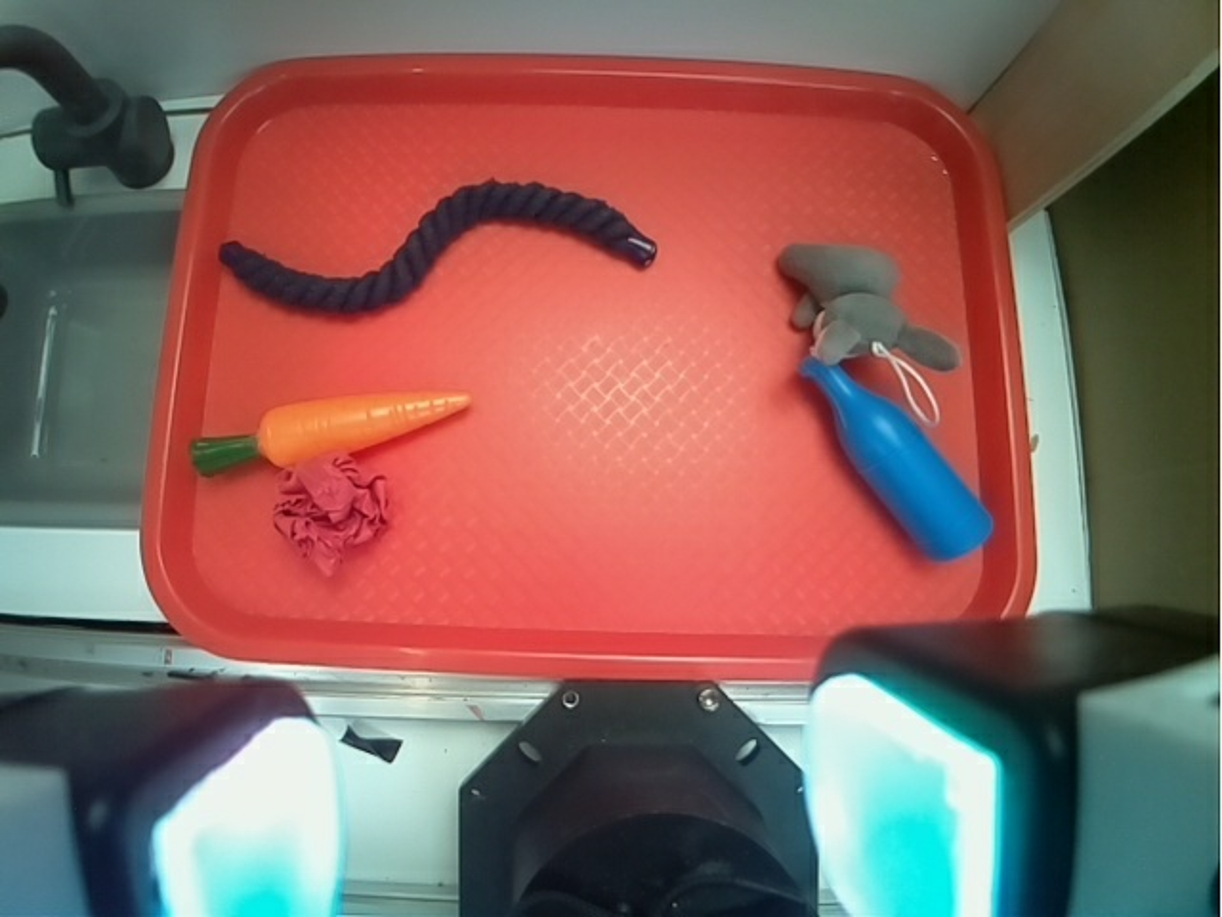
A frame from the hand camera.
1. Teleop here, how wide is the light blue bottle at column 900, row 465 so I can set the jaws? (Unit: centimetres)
Approximately 3.2 centimetres
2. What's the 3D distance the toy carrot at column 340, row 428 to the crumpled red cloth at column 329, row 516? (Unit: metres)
Approximately 0.039 metres
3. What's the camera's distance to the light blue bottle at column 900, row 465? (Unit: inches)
Approximately 10.9 inches
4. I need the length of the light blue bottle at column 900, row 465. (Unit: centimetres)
Approximately 11.3 centimetres
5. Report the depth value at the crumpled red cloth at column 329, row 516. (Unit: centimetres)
Approximately 26.1 centimetres
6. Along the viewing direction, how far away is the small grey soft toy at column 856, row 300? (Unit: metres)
Approximately 0.279 metres
